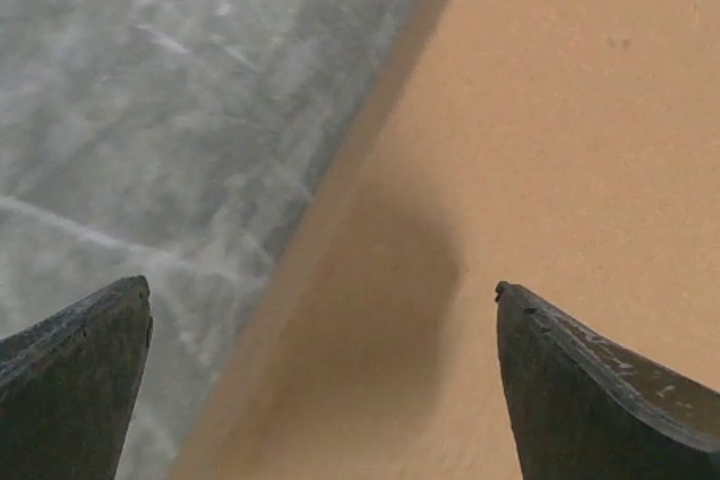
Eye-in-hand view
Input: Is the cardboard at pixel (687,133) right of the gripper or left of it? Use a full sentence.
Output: To reach the cardboard at pixel (687,133), the hand has to go right.
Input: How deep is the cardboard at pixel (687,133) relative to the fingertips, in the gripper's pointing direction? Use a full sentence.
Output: In the pointing direction, the distance still to close between the jaws and the cardboard at pixel (687,133) is 52 millimetres.
